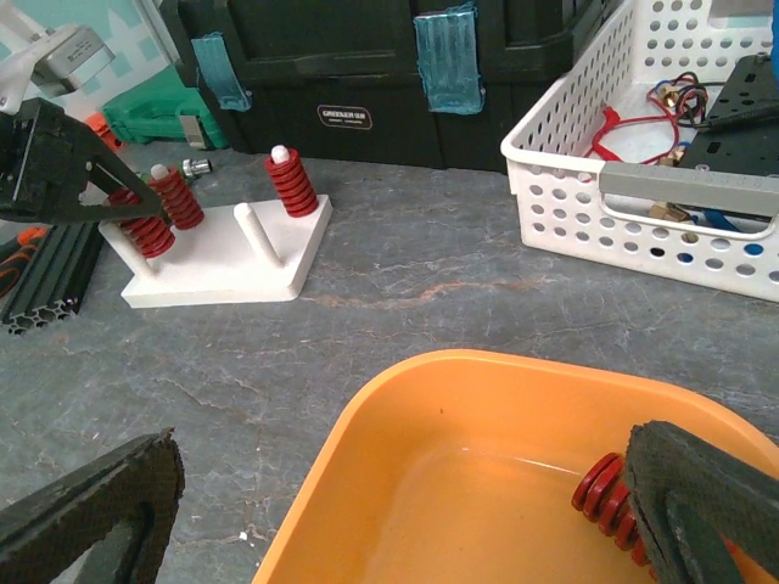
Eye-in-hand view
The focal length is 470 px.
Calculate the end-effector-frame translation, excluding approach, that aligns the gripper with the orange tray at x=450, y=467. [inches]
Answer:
Right by 1.1 inches; down by 4.3 inches.
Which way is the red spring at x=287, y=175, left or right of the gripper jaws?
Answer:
Left.
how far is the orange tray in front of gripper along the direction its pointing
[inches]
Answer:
Roughly 3.9 inches.
